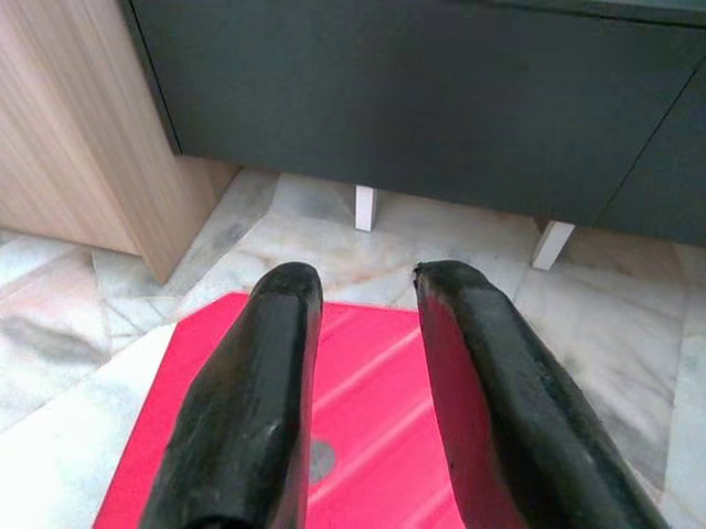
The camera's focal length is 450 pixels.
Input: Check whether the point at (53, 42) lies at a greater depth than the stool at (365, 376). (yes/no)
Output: Yes
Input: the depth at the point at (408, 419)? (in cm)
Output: 31.5cm
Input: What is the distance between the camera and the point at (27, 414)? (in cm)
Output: 76.6cm
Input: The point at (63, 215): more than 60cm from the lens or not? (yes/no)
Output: Yes
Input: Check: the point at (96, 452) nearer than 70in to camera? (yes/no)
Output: Yes
